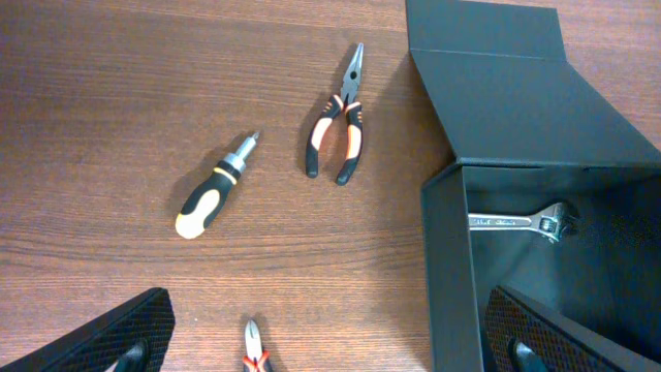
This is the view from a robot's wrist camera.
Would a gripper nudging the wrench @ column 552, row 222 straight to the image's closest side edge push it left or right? right
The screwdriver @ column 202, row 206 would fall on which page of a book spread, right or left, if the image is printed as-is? left
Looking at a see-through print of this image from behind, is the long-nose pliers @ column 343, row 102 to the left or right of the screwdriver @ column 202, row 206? left
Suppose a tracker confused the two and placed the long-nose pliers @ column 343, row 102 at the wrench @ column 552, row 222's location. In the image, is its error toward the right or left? right
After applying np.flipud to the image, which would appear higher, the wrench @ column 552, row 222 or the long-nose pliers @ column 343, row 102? the wrench
